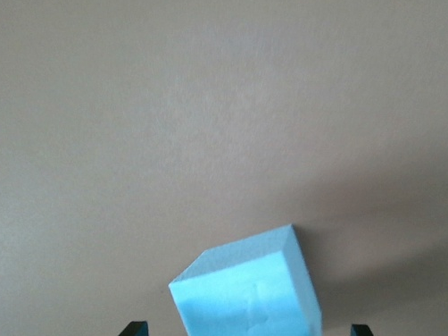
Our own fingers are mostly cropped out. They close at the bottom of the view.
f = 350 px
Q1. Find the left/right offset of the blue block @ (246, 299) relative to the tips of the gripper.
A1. left: 2 millimetres

